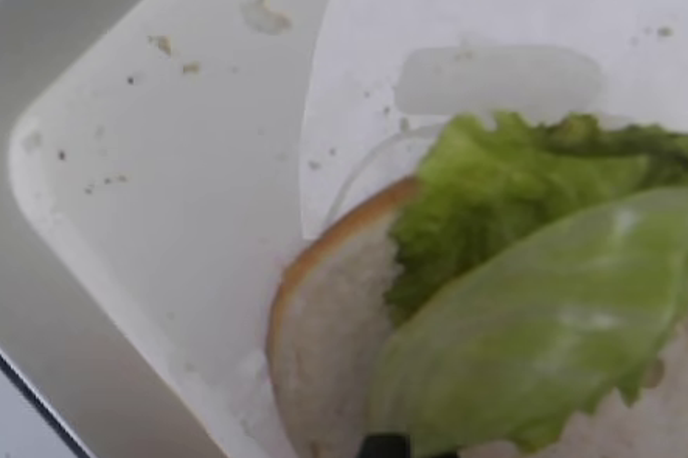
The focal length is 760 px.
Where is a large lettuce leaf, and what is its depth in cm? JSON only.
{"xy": [559, 322], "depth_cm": 11.2}
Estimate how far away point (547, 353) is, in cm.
11.2
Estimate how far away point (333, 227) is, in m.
0.152
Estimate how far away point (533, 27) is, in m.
0.146
